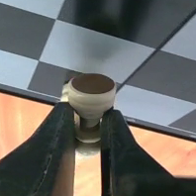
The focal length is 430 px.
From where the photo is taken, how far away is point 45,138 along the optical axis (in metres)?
0.109

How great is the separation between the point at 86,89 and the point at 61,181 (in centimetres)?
4.7

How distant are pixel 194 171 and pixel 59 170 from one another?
0.249 m

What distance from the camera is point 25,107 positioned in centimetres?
25.4

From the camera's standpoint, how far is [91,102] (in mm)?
135

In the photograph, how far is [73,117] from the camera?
0.429ft

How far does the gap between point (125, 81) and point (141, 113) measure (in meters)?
0.032

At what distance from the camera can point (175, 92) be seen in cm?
15.8

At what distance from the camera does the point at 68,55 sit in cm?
14.5

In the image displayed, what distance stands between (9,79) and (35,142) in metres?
0.074

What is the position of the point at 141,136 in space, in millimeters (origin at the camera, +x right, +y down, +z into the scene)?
(27, 23, 269)

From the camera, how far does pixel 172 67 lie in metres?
0.140

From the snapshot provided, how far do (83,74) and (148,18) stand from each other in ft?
0.120

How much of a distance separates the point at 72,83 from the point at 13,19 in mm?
28

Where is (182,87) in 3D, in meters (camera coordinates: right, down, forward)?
(0.030, -0.004, 0.153)

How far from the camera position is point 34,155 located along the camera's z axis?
0.319 feet

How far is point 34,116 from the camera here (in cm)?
26.7

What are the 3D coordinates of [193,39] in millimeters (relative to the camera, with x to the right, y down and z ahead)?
(28, -17, 121)
